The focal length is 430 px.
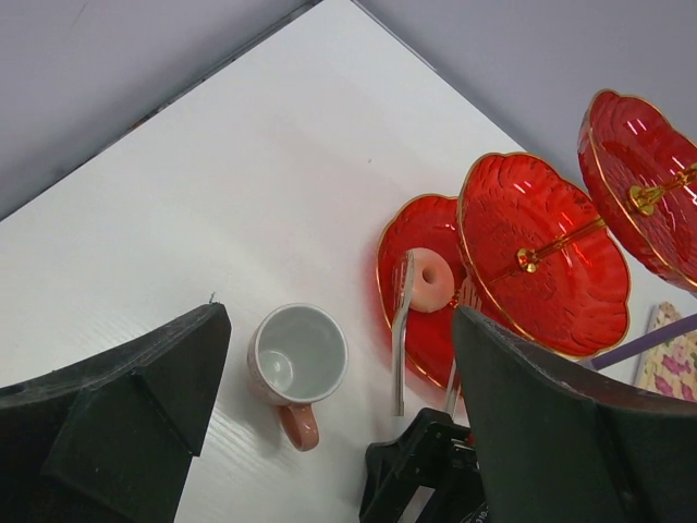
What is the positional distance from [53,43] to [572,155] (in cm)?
66.8

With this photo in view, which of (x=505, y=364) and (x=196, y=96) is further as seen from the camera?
(x=196, y=96)

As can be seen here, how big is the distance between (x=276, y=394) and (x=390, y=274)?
19.2 centimetres

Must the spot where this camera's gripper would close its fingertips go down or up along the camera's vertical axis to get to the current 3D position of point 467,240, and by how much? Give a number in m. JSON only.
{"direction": "up", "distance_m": 0.037}

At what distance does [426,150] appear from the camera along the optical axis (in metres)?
0.56

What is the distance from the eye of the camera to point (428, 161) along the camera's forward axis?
559mm

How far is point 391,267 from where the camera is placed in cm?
43.2

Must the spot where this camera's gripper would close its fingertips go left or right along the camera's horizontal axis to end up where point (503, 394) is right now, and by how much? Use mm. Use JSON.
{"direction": "right", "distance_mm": 40}

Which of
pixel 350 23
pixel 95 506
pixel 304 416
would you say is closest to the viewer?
pixel 95 506

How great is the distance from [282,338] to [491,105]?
0.54 metres

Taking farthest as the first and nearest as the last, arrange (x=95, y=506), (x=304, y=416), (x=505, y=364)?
1. (x=304, y=416)
2. (x=505, y=364)
3. (x=95, y=506)

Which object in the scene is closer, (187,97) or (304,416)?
(304,416)

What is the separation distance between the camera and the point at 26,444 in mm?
58

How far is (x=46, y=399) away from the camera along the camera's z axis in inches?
2.56

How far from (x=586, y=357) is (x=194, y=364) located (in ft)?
1.00

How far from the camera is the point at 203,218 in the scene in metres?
0.40

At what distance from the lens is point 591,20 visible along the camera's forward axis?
53.0 centimetres

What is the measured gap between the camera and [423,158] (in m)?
0.56

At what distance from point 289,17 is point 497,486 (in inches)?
24.60

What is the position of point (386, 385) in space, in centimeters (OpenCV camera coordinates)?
(3.2, 11.4, 40.6)

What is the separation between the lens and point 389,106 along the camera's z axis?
22.46 inches

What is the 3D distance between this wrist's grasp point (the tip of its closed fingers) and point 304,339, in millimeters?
183

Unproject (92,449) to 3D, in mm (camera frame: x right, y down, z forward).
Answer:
(-44, 31, 72)

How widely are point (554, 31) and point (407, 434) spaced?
55.2cm

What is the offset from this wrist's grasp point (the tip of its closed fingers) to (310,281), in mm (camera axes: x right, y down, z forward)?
(-36, 0, 267)

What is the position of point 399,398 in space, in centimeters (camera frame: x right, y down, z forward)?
(4.2, 12.2, 39.0)

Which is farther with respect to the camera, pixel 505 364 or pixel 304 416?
pixel 304 416
